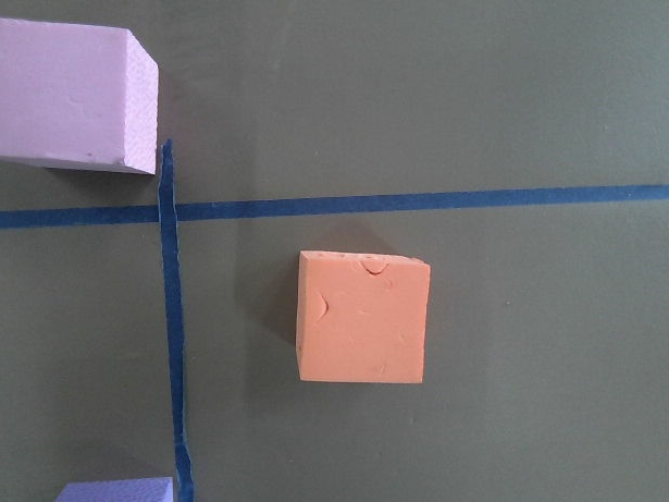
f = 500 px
<question>distance from camera to the point at (107, 56)?
(1) 22.3cm
(2) 34.9cm
(3) 85.7cm
(4) 54.7cm</question>
<answer>1</answer>
<question>The point at (422, 347) closer than the point at (654, 196)?
(1) No
(2) Yes</question>
<answer>2</answer>
<question>what depth is the point at (254, 256) at
(1) 61.8cm
(2) 129.2cm
(3) 14.2cm
(4) 29.6cm</question>
<answer>4</answer>
<question>How far does the point at (367, 56) lie from the point of view of this shot?
(1) 29.5cm
(2) 54.8cm</question>
<answer>1</answer>
<question>Does the gap between the lens and the point at (234, 383) exceed 10cm?
(1) No
(2) Yes</question>
<answer>2</answer>
